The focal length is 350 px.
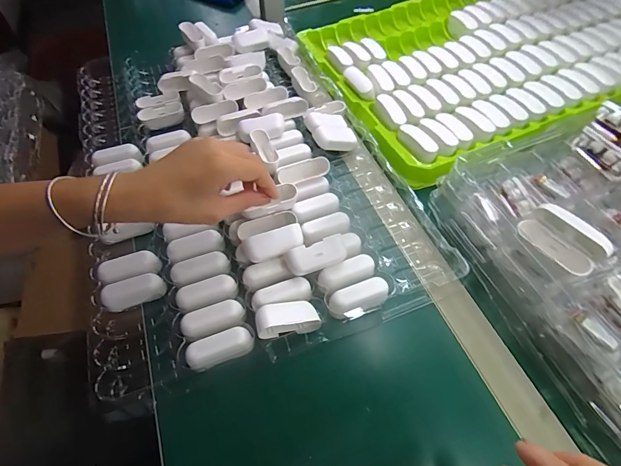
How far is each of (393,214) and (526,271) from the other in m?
0.15

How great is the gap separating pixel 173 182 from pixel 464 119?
41.3 centimetres

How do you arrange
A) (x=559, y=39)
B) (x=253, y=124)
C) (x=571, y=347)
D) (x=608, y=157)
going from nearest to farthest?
(x=571, y=347), (x=608, y=157), (x=253, y=124), (x=559, y=39)

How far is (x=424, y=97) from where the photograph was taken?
53.0cm

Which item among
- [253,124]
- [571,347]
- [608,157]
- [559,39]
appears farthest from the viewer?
[559,39]

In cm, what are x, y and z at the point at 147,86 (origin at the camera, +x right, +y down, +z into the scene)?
(-27.7, -24.9, 57.6)

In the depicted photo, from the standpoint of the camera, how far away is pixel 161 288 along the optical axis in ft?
1.21

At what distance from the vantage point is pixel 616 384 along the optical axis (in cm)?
30.9

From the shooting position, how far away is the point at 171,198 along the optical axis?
280mm

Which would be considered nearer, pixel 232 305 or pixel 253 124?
pixel 232 305

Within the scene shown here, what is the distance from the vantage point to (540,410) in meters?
0.33

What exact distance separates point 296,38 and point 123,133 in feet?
1.14

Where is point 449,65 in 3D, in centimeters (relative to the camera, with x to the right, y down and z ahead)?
(22.0, -26.7, 57.0)

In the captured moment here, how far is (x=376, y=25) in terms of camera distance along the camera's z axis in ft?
2.23

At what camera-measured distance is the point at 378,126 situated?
505mm

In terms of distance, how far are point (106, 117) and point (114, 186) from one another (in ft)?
1.12

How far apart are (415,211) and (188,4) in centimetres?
74.1

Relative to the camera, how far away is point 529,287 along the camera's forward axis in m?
0.36

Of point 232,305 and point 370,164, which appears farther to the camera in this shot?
point 370,164

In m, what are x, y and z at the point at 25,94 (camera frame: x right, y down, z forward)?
(-0.822, -0.397, 0.954)

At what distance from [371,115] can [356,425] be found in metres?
0.41

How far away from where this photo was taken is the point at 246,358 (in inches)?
13.51

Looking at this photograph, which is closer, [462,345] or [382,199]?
[462,345]
